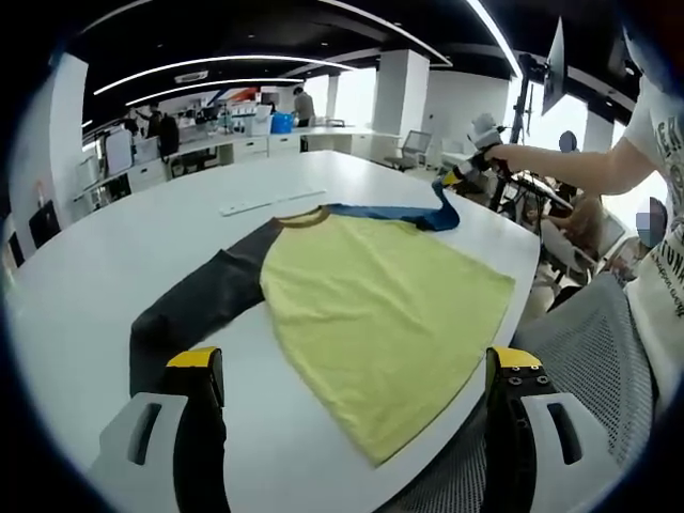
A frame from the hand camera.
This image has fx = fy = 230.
I'd like the distance from the camera to point <176, 197>.
Options: 57.5 centimeters | 172.0 centimeters | 99.4 centimeters
57.5 centimeters

Between point <335, 127> and point <394, 435>, what's closest to the camera?
Options: point <394, 435> | point <335, 127>
point <394, 435>

Give the 3D distance separating point <161, 210> and point <173, 310>.
Options: 47.4 centimeters | 29.7 centimeters | 75.6 centimeters | 120.5 centimeters
47.4 centimeters

